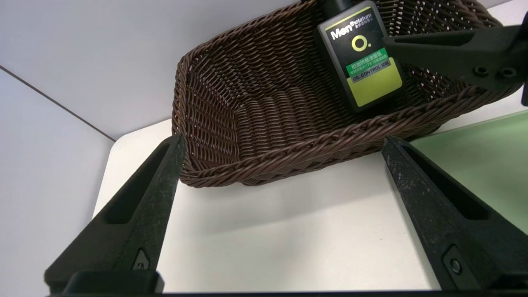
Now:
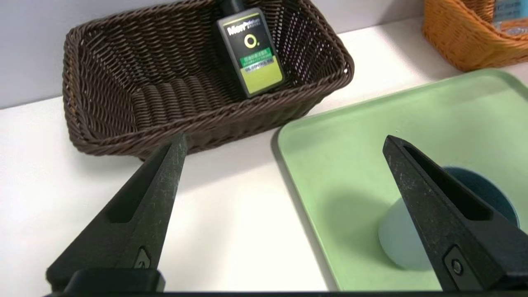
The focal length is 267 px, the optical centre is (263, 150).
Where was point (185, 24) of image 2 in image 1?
[284, 33]
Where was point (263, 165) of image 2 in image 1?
[377, 195]
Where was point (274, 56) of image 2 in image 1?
[390, 57]
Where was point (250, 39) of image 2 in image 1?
[358, 41]
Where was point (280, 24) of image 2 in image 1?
[400, 13]
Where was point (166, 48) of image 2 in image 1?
[266, 61]
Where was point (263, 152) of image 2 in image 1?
[378, 178]
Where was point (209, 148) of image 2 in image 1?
[311, 171]
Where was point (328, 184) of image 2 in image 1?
hidden
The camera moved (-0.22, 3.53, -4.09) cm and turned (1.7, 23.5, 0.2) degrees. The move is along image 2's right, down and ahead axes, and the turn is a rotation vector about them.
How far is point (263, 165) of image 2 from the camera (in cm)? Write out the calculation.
Match in image 1: (377, 195)
Lens distortion: small
Without the rotation = (377, 195) rotated by (-1.7, -23.5, -0.2) degrees = (262, 199)
Parallax in y = 199 − 165 = 34 px
Pixels from centre = 199 − 150 = 49 px
Depth = (focal length × move down − pixels from centre × move ahead) ÷ parallax = (267 × 3.53 − 49 × (-4.09)) ÷ 34 = (942.51 − (-200.41)) ÷ 34 = 1142.92 ÷ 34 = 33.6 cm
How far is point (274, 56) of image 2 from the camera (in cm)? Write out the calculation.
Match in image 1: (390, 57)
Lens distortion: small
Without the rotation = (390, 57) rotated by (-1.7, -23.5, -0.2) degrees = (271, 74)
Parallax in y = 74 − 56 = 18 px
Pixels from centre = 74 − 150 = -76 px
Depth = (focal length × move down − pixels from centre × move ahead) ÷ parallax = (267 × 3.53 − (-76) × (-4.09)) ÷ 18 = (942.51 − 310.84) ÷ 18 = 631.67 ÷ 18 = 35.1 cm
